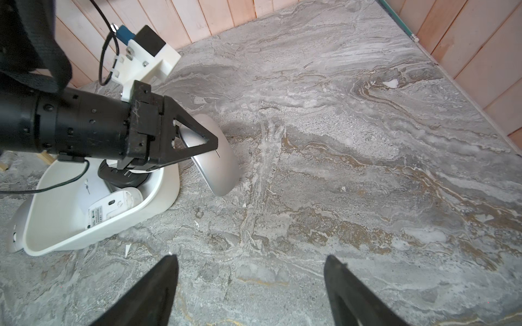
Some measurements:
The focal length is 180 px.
* **L/R offset from the gripper to the white storage box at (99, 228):** 0.218 m to the left
* **the silver-grey mouse at (218, 163) offset from gripper (L/R):** 0.045 m to the left
* **Euclidean distance to the white mouse at (113, 205) from fingertips:** 0.309 m
* **the black mouse at (124, 175) depth value:** 0.330 m
